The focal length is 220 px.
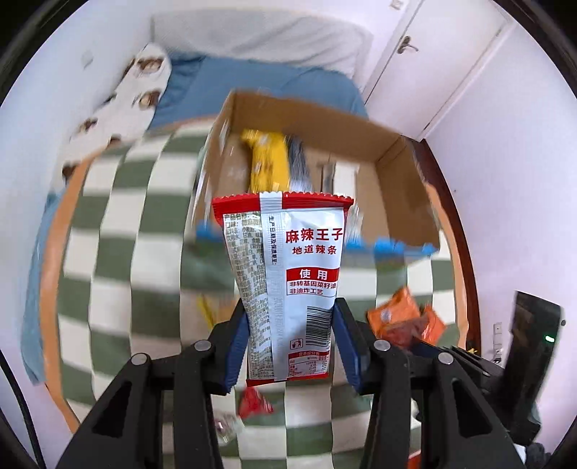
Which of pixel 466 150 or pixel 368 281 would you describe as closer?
pixel 368 281

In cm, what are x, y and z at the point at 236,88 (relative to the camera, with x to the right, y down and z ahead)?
(-29.8, -87.7, 100.9)

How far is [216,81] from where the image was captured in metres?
1.003

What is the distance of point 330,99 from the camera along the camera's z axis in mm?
1080

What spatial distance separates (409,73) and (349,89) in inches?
31.27

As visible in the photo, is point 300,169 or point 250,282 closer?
point 250,282

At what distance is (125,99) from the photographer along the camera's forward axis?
74.6 centimetres

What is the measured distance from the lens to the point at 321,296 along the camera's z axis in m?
0.102

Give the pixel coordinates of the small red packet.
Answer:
[254,402]

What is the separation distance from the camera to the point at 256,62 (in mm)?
1139

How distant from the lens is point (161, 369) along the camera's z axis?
63mm

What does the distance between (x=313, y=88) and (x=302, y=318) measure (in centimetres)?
140.0

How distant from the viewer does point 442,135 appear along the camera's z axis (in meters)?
1.664

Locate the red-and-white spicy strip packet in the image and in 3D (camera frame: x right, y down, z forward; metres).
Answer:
(289, 285), at (0.000, 0.018, 0.098)

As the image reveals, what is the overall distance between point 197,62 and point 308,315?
1676 mm

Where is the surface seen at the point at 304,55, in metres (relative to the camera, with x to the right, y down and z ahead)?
(0.109, -1.342, 1.165)

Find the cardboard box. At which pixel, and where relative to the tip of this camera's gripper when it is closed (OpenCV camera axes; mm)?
(393, 173), offset (204, -173, 258)

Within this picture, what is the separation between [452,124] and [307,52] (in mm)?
1508

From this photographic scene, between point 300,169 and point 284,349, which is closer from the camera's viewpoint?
point 284,349

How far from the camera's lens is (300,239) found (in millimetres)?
91
